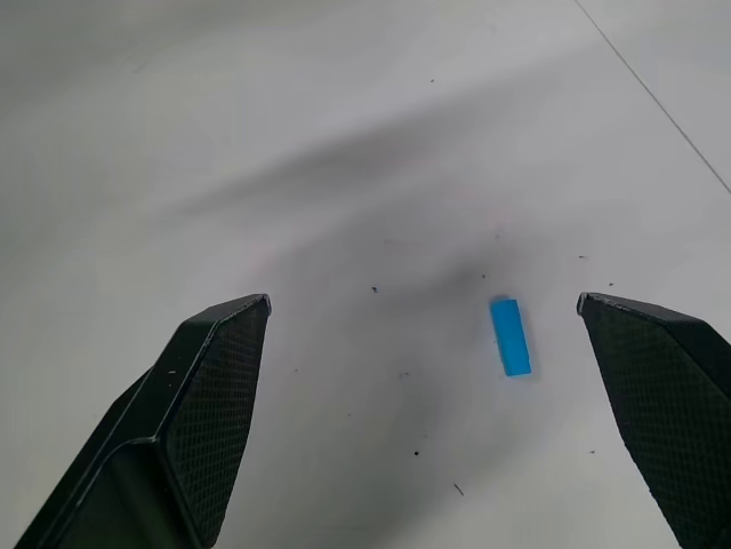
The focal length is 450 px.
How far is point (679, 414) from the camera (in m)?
0.069
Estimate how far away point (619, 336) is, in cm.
8.7
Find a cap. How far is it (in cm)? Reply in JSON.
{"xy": [511, 335], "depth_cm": 19.2}
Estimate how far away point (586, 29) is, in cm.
28.2
